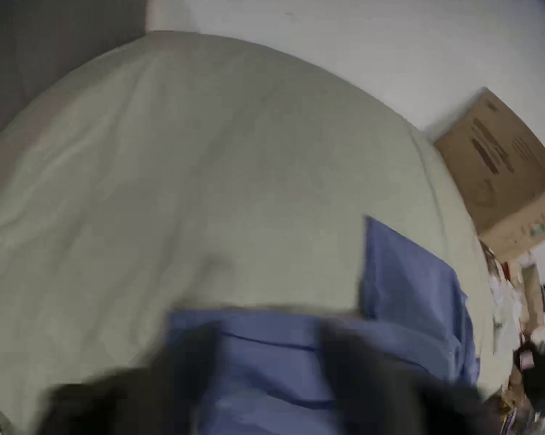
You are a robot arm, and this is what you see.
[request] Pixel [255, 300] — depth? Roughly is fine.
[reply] ~18cm
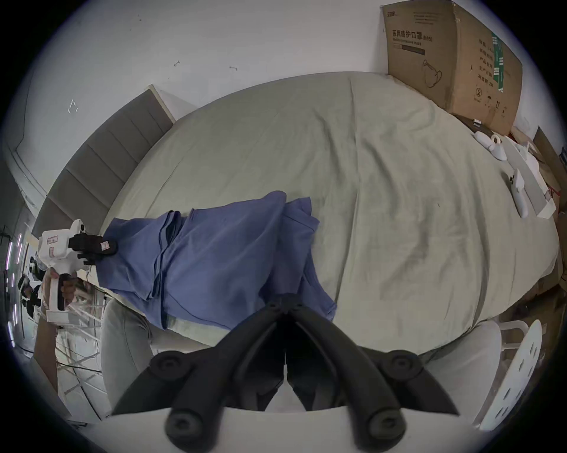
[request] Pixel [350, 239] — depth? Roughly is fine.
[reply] ~19cm
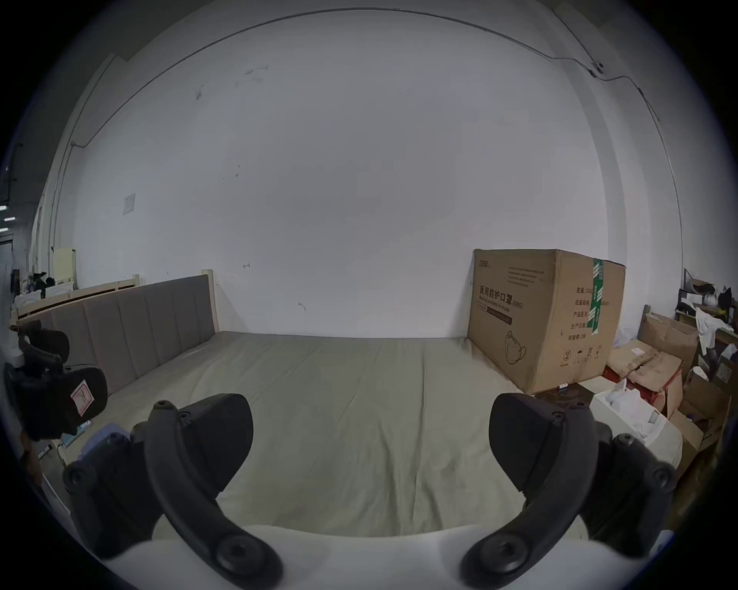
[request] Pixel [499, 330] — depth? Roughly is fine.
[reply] ~82cm
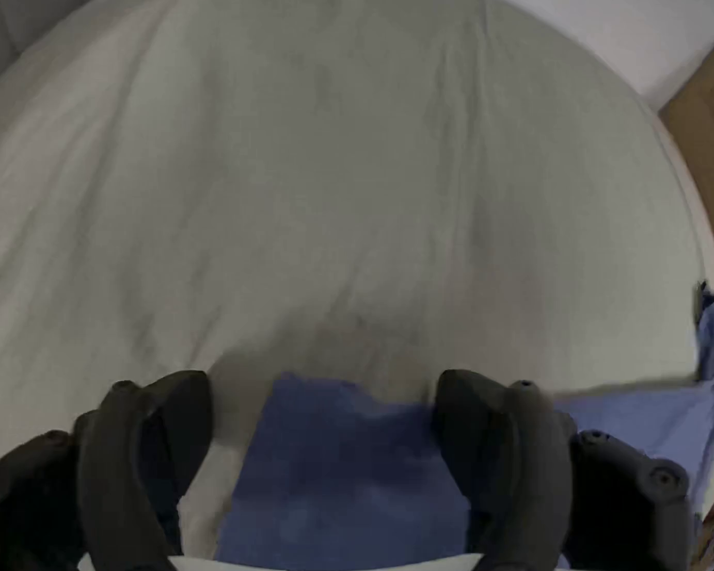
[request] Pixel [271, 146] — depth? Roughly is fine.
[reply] ~14cm
